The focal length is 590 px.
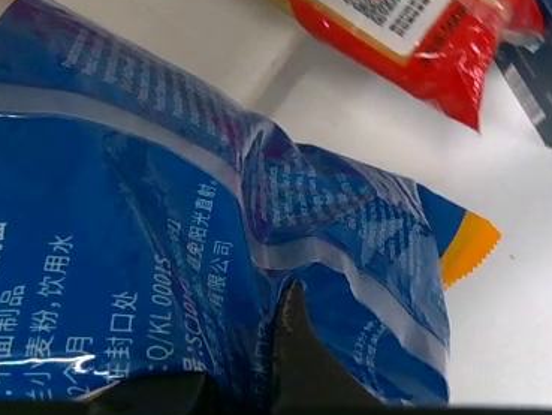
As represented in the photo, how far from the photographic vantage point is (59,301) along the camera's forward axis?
0.092m

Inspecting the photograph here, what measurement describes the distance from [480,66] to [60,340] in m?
0.222

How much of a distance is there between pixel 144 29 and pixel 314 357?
240 mm

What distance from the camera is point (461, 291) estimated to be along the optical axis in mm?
330

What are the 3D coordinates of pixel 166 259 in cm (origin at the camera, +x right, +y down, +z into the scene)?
(-1.9, 0.9, 10.2)

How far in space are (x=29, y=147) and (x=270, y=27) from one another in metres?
0.205

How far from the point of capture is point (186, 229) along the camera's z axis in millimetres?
111

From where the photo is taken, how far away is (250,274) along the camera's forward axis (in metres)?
0.116

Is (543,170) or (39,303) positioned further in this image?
(543,170)

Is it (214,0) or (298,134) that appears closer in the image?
(214,0)

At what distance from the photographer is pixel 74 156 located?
0.105 m

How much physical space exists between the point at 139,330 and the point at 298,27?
228 mm

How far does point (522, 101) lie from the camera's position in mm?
343

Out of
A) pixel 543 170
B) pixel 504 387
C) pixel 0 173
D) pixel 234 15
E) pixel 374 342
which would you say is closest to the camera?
pixel 0 173

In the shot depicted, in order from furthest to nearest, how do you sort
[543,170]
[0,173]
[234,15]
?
[543,170], [234,15], [0,173]

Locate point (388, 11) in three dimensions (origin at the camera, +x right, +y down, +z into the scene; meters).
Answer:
(0.050, -0.088, 0.265)

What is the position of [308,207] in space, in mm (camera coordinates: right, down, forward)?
(9, 0, 160)

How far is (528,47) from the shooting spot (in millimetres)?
299

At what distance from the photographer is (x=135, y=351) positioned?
0.090m

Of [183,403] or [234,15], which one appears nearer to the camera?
[183,403]

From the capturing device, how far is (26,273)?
9.3 centimetres

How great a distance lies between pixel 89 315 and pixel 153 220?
0.022m

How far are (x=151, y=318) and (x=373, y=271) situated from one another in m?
0.083
